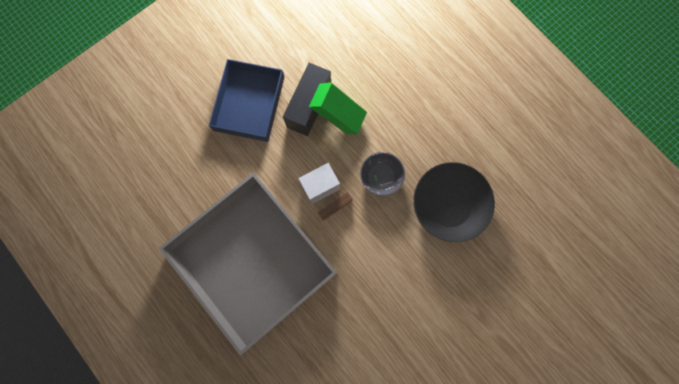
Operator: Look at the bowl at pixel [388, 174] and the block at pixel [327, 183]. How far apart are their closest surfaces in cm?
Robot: 4.3 centimeters
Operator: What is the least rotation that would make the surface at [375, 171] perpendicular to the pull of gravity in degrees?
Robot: 2 deg
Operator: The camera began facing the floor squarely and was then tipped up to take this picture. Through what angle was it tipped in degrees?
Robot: 10 deg
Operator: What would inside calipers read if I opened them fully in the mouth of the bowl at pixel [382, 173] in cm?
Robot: 8.3 centimeters
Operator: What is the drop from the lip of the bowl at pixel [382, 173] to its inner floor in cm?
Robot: 2.9 centimeters
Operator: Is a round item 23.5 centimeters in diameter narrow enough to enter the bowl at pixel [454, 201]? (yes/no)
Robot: no
